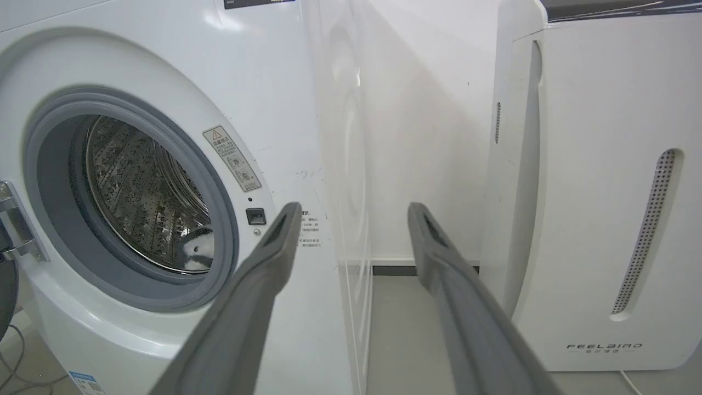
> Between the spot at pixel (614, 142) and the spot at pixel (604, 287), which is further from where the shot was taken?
The spot at pixel (604, 287).
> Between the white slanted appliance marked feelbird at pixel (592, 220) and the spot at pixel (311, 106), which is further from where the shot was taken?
The white slanted appliance marked feelbird at pixel (592, 220).
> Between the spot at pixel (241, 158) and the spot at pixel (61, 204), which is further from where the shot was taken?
The spot at pixel (61, 204).
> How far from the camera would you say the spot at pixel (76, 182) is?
17.3 inches.
